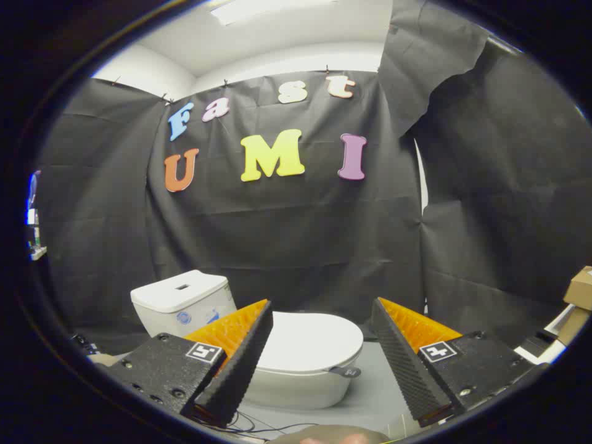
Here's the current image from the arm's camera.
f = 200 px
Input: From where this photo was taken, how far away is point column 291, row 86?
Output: The camera is 116 centimetres from point column 291, row 86.
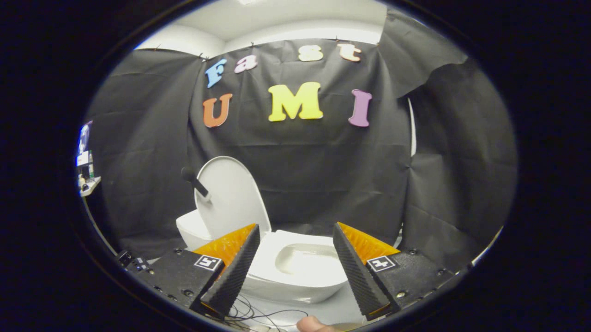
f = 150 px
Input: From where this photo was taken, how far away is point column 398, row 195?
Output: The camera is 90 centimetres from point column 398, row 195.
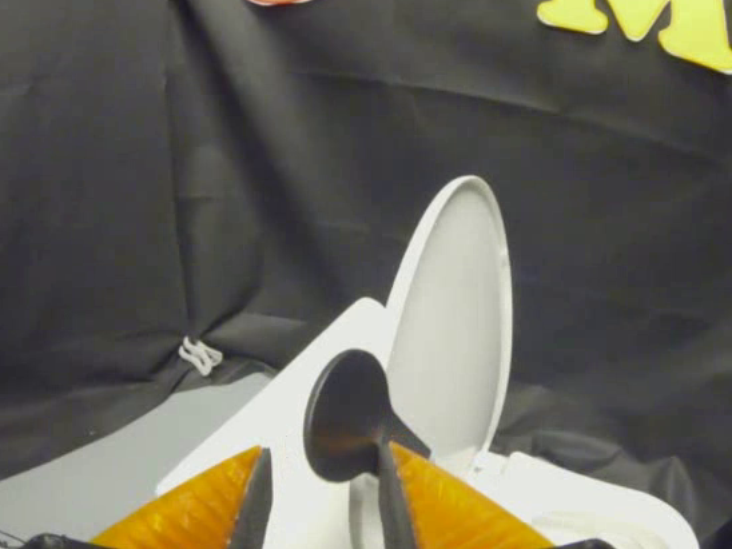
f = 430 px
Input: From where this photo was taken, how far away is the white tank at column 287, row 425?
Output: The camera is 33 centimetres from the white tank at column 287, row 425.
